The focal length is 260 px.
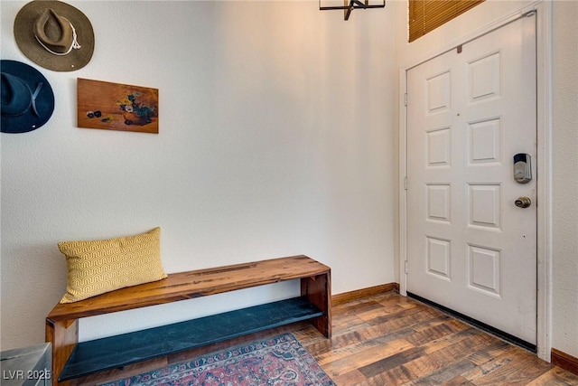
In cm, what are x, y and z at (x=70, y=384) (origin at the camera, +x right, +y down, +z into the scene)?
(-116, 102, 137)

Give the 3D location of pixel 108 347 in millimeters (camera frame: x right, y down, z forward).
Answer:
(-1019, 873, 1456)

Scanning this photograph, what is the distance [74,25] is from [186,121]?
77cm

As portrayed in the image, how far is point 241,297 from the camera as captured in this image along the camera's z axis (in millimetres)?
1889

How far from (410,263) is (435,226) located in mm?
442

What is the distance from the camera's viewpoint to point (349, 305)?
2201 mm

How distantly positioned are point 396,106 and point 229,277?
211cm

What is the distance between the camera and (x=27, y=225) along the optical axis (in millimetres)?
1416

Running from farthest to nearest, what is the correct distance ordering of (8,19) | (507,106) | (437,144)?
1. (437,144)
2. (507,106)
3. (8,19)

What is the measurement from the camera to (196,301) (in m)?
1.77

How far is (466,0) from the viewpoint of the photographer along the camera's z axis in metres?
1.88

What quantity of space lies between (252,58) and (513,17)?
1696 mm

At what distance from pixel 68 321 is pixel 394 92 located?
290 cm

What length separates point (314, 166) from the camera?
2.13 m

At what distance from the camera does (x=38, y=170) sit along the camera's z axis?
1.43 m

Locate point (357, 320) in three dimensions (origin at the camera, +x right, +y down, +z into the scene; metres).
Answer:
(0.52, 0.97, 1.97)

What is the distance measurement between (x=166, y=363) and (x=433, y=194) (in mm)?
2261

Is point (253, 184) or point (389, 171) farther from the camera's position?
point (389, 171)

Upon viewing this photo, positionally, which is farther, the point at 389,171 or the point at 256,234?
the point at 389,171

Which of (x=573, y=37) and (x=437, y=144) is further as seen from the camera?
(x=437, y=144)

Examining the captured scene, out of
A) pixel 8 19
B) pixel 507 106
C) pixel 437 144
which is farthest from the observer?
pixel 437 144

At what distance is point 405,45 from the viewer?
7.70 feet

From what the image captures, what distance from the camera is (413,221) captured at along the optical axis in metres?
2.33
